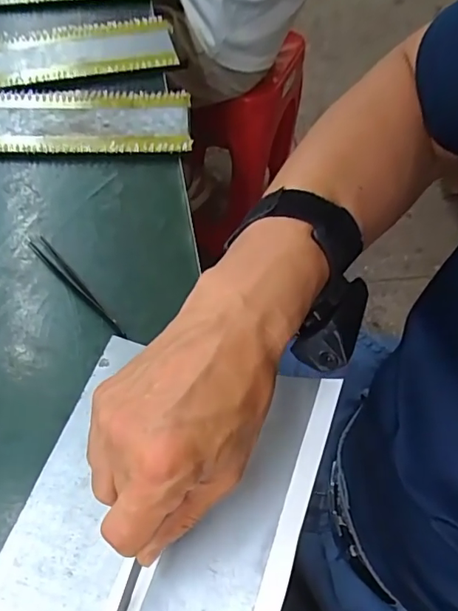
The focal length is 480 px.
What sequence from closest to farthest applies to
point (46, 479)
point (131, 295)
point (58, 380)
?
1. point (46, 479)
2. point (58, 380)
3. point (131, 295)

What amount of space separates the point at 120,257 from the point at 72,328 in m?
0.075

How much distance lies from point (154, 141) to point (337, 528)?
1.248 ft

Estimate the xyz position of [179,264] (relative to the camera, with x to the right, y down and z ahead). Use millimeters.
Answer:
(-43, -28, 396)

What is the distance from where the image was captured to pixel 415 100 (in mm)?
329

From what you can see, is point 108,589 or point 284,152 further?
point 284,152

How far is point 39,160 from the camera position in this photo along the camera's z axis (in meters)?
0.446

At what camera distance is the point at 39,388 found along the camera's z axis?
313 mm

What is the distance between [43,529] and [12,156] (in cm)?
33.4

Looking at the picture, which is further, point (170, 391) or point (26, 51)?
point (26, 51)

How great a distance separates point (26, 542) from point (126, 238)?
25.3 centimetres

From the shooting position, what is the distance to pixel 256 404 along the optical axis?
22.9cm

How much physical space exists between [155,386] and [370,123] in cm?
21.2

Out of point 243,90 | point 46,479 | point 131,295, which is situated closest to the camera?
point 46,479

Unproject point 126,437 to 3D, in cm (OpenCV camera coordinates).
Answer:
(-4.7, 5.9, 20.3)

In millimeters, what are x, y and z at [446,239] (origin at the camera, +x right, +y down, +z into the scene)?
(560, -146, 1460)

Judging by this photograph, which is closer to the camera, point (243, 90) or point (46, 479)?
point (46, 479)

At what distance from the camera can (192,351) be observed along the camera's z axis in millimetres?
231

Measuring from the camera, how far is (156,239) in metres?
0.410

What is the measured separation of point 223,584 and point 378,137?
27.1cm

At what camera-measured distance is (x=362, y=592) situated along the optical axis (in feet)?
1.260

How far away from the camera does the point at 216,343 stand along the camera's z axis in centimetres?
23.3

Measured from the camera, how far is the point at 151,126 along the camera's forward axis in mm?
480
